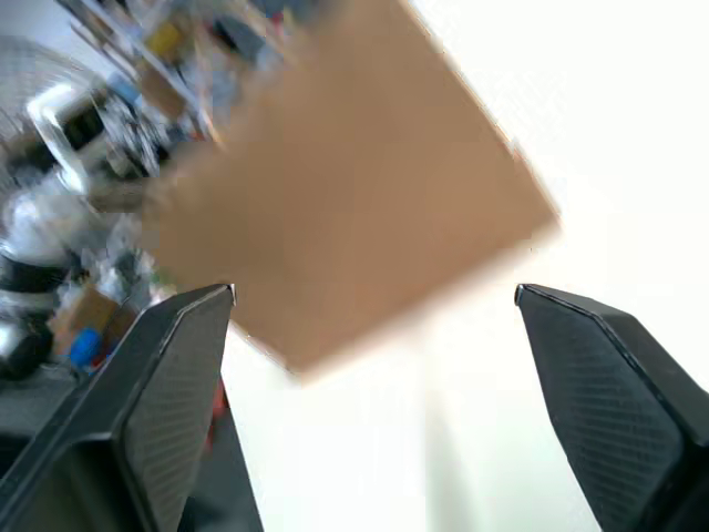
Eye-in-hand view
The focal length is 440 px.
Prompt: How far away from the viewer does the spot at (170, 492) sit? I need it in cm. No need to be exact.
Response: 6 centimetres or so.

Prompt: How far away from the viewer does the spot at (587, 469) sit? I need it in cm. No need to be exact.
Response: 7 centimetres or so.

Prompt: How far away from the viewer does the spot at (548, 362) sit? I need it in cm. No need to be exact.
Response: 9 centimetres or so.

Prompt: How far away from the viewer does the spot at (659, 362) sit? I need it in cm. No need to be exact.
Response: 6 centimetres or so.

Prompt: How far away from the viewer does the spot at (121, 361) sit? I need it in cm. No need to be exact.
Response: 6 centimetres or so.

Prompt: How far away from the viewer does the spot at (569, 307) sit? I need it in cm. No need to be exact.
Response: 8 centimetres or so.

